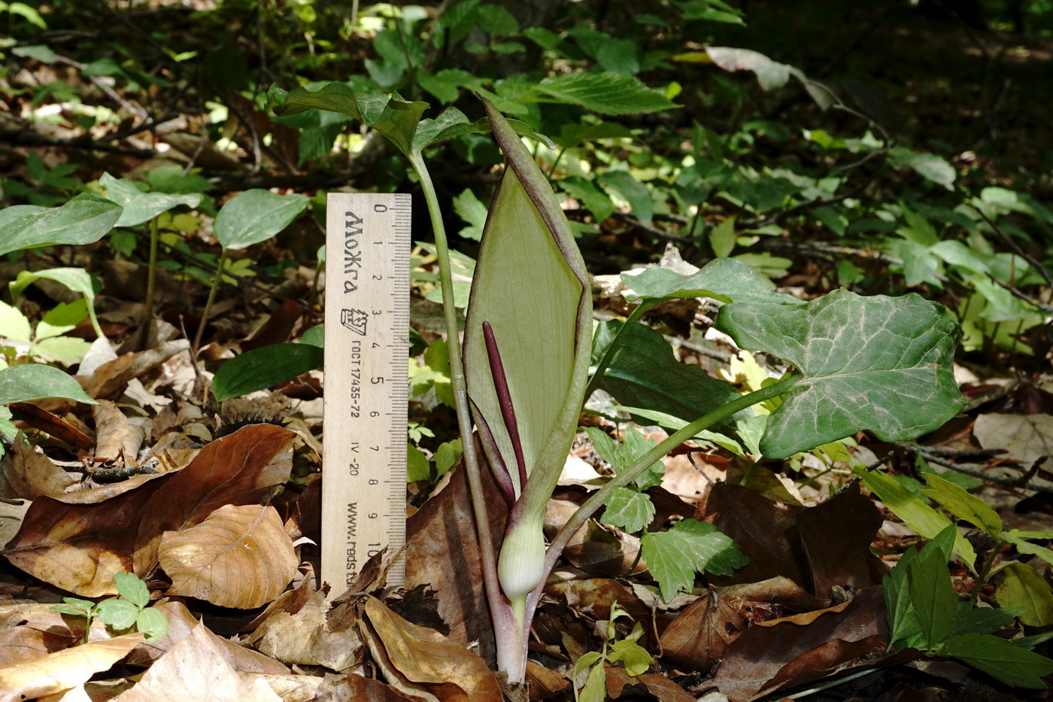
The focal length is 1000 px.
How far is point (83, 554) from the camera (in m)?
0.291
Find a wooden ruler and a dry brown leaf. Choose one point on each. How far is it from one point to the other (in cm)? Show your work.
Wooden ruler: at (365, 383), depth ~ 30.0 cm
Dry brown leaf: at (454, 557), depth ~ 29.9 cm
Difference across the image ~ 5.9 cm
Depth difference = 30.0 - 29.9 = 0.1 cm
Total distance = sqrt(difference across the image**2 + depth difference**2) = sqrt(5.9**2 + 0.1**2) = 5.9 cm
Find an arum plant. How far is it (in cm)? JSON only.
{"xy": [555, 364], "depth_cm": 28.8}
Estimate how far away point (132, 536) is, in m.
0.298
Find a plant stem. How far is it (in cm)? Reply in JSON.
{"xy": [465, 423], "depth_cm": 29.2}
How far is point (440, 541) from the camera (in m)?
0.300
